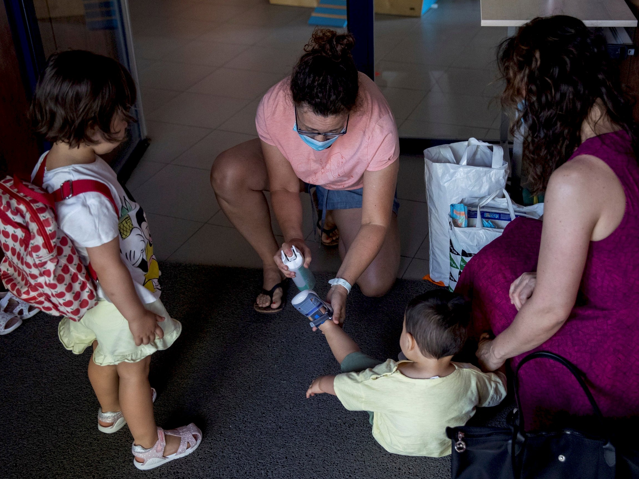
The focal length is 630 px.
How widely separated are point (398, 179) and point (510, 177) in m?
0.59

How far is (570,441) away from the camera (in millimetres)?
1249

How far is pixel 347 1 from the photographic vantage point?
8.78ft

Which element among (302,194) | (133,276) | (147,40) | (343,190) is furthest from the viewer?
(147,40)

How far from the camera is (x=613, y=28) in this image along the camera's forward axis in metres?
2.26

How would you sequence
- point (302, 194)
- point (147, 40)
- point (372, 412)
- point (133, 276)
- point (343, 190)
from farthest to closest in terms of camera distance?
point (147, 40) > point (302, 194) > point (343, 190) > point (372, 412) > point (133, 276)

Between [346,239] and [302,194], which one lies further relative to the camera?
[302,194]

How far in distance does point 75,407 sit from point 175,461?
15.1 inches

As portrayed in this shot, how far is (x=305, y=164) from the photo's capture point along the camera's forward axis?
6.40 feet

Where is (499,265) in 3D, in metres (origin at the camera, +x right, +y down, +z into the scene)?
(0.48, 0.07, 1.67)

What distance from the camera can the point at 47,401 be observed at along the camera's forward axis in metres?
1.85

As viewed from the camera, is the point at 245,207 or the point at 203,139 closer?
the point at 245,207

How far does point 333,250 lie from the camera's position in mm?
2494

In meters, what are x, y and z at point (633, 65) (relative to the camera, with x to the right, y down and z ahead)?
(1.18, -0.65, 2.38)

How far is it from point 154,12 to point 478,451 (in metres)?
5.08

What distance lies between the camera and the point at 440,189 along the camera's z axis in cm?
207

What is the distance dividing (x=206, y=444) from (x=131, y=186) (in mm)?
1602

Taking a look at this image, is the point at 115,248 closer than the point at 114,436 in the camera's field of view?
Yes

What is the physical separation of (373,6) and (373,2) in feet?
0.09

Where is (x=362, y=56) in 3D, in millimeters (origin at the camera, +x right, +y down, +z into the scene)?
(186, -803, 2746)

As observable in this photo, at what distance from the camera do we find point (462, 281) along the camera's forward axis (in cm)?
181

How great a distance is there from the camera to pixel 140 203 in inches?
111

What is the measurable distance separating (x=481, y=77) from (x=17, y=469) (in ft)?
10.3
